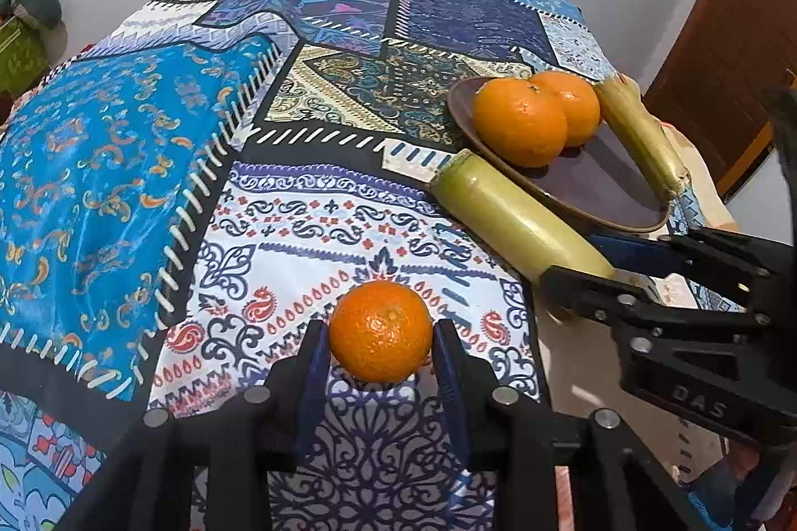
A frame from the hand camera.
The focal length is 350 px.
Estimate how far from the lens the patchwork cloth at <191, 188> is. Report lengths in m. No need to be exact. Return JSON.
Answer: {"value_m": 0.15}
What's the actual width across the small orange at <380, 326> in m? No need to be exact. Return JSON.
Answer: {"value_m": 0.03}
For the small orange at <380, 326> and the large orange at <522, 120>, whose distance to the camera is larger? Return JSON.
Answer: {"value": "large orange"}
